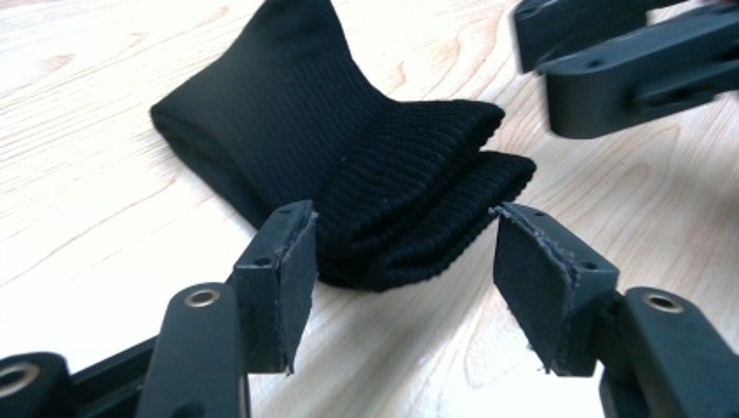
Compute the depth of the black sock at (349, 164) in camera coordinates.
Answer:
5.1 in
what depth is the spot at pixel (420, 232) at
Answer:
4.4 in
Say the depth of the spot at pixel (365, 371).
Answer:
4.7 in
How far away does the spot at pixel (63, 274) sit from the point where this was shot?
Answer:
4.8 in
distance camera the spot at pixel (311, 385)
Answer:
4.5 in
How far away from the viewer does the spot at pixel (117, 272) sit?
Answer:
5.0 in
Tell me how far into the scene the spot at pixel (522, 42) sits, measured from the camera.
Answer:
5.0 in
